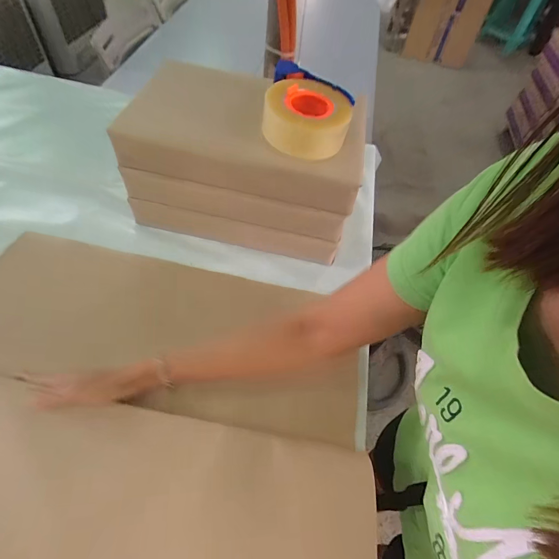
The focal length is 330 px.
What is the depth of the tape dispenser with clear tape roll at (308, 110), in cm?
51.7
